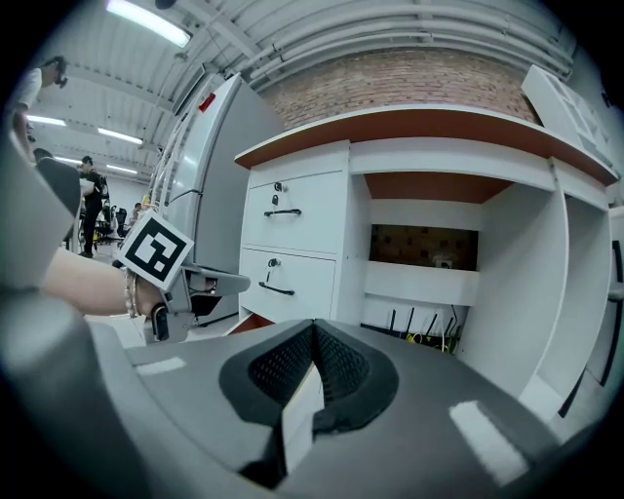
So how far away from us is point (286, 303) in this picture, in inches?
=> Looks like 13.4 inches.
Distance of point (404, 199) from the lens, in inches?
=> About 22.9 inches.
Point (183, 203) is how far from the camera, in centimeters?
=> Maybe 56.1 centimeters.
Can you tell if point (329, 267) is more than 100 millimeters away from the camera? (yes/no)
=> yes
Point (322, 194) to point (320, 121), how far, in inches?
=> I'd say 6.1 inches.
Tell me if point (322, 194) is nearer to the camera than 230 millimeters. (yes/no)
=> no
